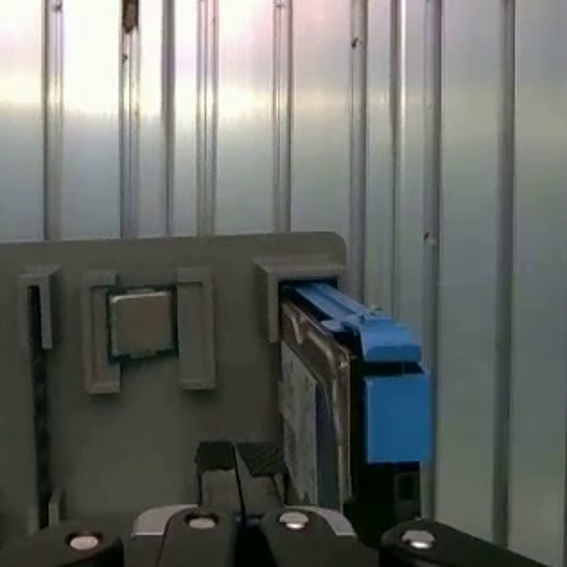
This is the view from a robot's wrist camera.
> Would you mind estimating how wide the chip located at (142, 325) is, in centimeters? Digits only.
3.2
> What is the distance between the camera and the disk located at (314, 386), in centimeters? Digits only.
26.0
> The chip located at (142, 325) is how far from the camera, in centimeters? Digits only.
35.3
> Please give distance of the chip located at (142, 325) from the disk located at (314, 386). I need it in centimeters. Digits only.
11.6
